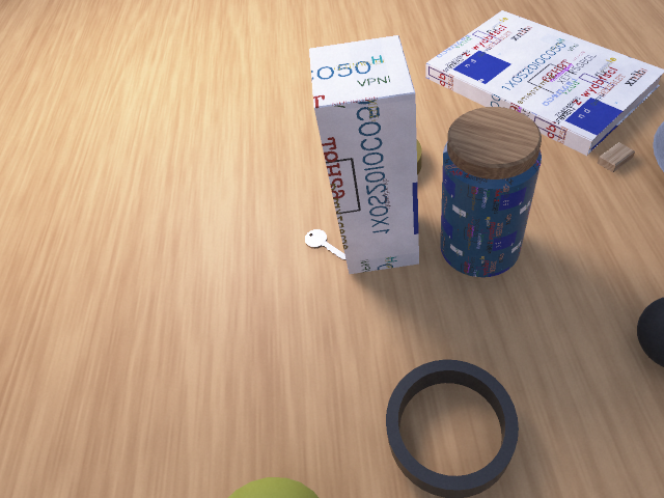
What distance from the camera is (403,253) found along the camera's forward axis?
1.534 ft

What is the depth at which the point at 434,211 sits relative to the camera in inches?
20.46

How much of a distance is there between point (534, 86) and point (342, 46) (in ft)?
1.011

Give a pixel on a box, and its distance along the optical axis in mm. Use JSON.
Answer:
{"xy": [369, 148], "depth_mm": 368}

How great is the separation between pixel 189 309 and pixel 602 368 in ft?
1.178

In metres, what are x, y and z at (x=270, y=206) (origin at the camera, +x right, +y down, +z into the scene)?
(-0.064, -0.045, 0.556)

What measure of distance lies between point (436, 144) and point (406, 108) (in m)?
0.247

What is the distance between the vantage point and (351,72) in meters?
0.357

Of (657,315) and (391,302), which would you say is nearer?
(657,315)

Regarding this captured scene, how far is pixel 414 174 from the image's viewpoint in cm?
39.1

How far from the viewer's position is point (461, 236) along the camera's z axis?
425 mm

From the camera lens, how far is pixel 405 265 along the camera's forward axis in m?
0.482

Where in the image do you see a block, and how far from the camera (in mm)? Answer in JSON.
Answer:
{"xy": [615, 157], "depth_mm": 513}

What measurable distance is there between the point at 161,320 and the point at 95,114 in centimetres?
35.8

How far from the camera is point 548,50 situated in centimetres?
62.3

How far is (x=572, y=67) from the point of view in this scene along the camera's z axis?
59.5 centimetres

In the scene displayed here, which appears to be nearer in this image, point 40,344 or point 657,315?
point 657,315

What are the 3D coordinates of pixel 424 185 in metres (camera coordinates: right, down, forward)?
(0.099, -0.067, 0.543)
